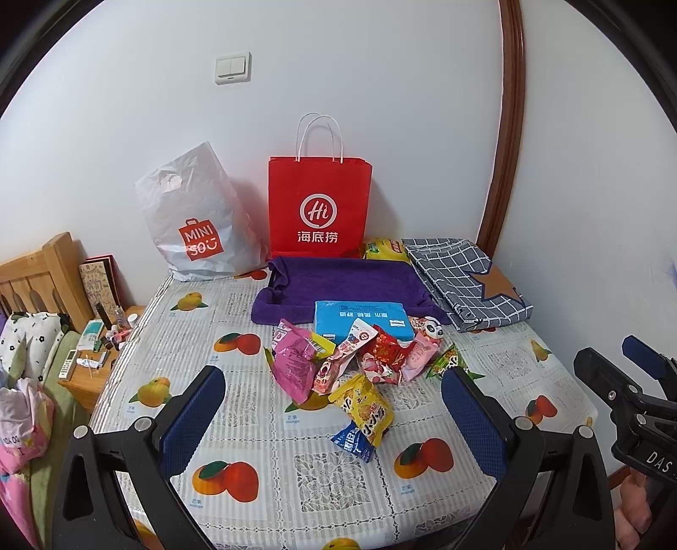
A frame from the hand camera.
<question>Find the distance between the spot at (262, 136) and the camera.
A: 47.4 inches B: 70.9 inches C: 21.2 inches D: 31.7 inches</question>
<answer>C</answer>
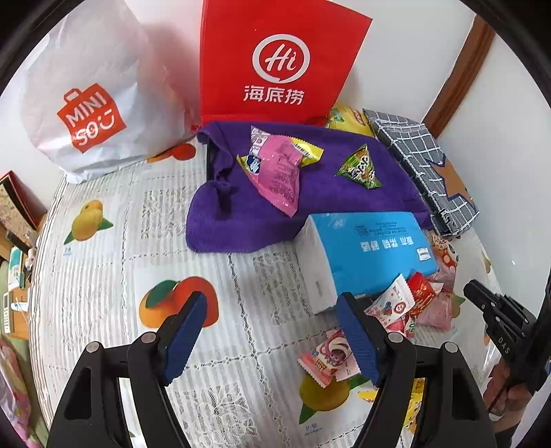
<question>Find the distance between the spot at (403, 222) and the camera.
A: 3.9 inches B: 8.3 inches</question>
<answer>B</answer>
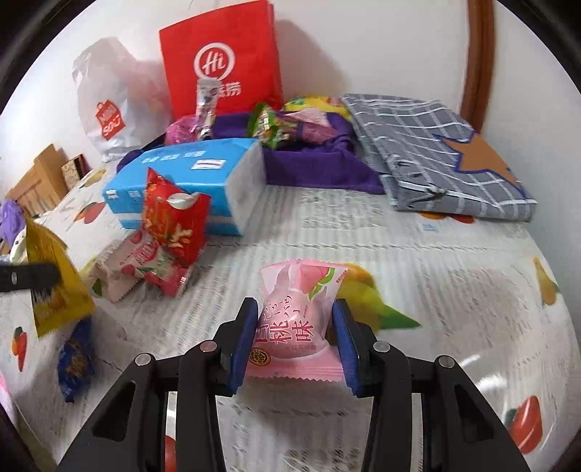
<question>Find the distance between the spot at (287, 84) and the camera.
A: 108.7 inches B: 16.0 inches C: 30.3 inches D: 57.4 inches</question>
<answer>B</answer>
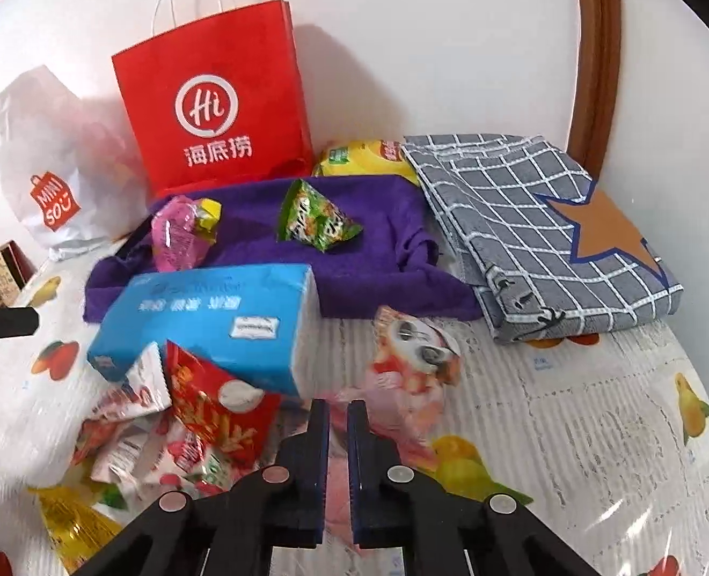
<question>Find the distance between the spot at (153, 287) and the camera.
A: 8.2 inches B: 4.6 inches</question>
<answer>A</answer>
